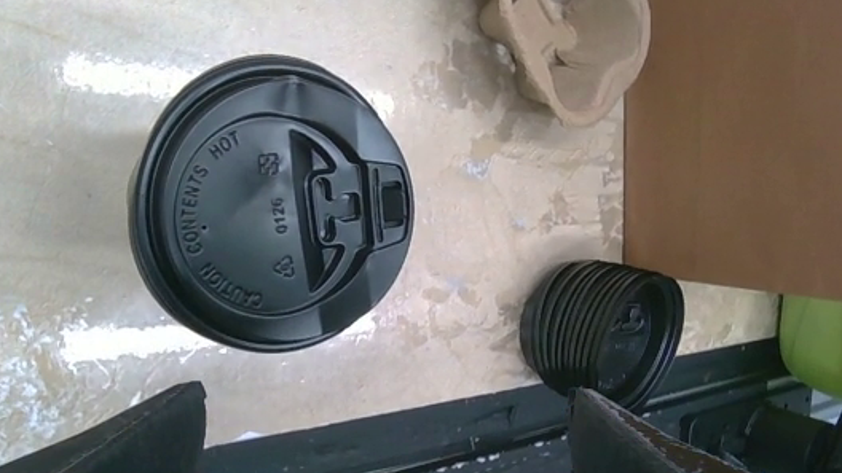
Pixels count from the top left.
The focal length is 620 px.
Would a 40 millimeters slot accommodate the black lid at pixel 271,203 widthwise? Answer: no
